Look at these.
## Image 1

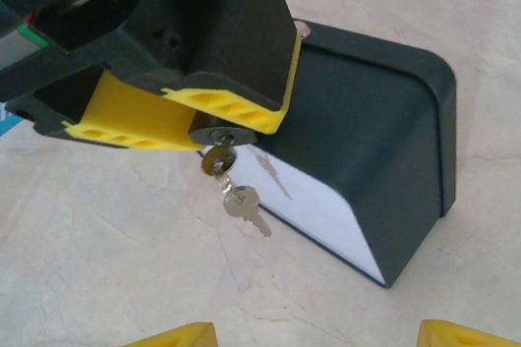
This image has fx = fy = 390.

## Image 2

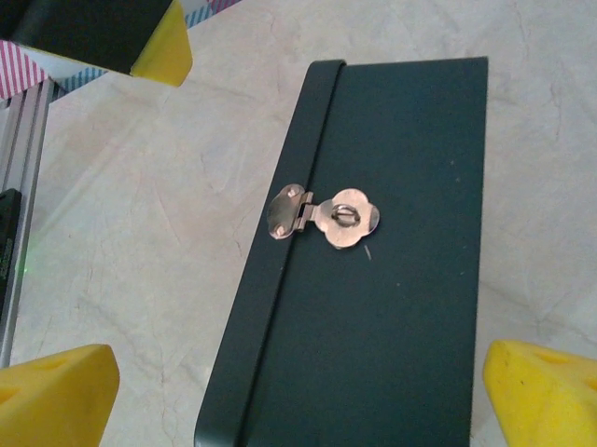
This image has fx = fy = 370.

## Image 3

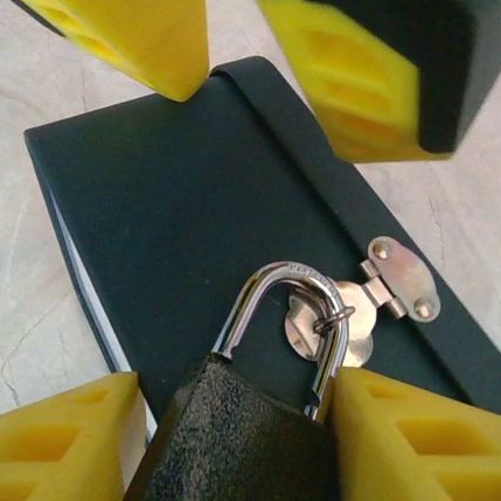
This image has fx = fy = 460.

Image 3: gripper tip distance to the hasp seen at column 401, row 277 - 0.049m
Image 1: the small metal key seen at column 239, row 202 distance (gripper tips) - 0.090m
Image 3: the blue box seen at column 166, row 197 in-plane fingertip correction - 0.017m to the left, 0.027m up
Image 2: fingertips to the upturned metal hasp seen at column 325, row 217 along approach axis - 0.049m
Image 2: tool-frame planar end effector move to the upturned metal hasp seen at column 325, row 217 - 0.009m to the right, 0.018m up
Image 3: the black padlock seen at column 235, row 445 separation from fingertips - 0.019m
